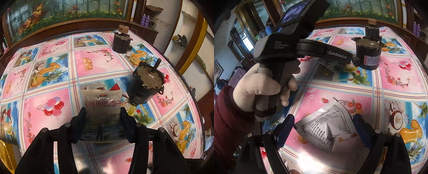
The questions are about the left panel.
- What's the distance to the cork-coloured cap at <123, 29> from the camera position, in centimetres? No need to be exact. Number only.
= 20
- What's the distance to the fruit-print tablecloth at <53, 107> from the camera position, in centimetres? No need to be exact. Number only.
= 14
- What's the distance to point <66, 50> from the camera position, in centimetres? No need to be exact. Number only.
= 25
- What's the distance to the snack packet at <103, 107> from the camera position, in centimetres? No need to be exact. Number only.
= 10
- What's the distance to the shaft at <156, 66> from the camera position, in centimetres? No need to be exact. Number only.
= 11
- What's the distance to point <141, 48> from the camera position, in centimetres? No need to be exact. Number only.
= 28
